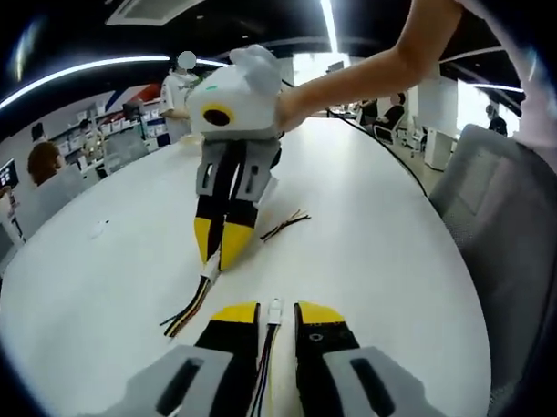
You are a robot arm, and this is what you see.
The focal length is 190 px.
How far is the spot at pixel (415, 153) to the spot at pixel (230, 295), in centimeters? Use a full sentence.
The distance separating the spot at pixel (415, 153) and the spot at pixel (230, 295) is roughly 531.1 cm.

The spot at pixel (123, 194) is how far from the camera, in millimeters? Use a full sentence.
In camera coordinates, the spot at pixel (123, 194) has a depth of 400 mm.

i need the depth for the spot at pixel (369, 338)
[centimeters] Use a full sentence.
The spot at pixel (369, 338) appears at a camera distance of 10.7 cm.

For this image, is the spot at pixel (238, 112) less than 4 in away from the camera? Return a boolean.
False

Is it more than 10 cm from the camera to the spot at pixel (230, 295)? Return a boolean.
True

